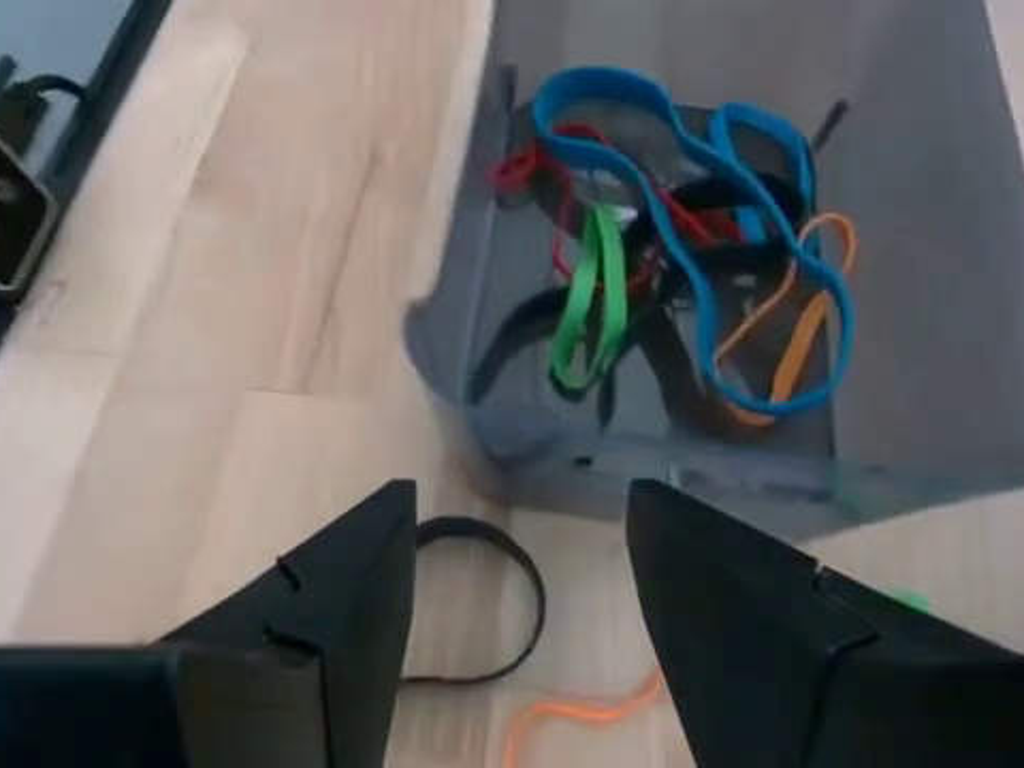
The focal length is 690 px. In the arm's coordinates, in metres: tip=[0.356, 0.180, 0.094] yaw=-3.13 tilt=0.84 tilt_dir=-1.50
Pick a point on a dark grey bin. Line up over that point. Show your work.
Dark grey bin: pixel (963, 321)
Going straight down, the gripper lands at: (511, 608)
Error right in the image ≈ 0.112 m
Error up in the image ≈ 0.059 m
Image right, in the arm's axes = (cos(yaw), sin(yaw)) = (cos(-3.13), sin(-3.13)) = (-1.000, -0.012)
Image up, in the arm's axes = (-sin(yaw), cos(yaw)) = (0.012, -1.000)
Move = error right * image right + error up * image up = 0.112 * (-1.000, -0.012) + 0.059 * (0.012, -1.000) = (-0.111, -0.060) m
New position = tip + move = (0.356, 0.180) + (-0.111, -0.060) = (0.245, 0.120) m
Length of the move = sqrt((-0.111)^2 + (-0.060)^2) = 0.126 m
Already lined up (within 0.02 m)? 0.126 >= 0.02, so no
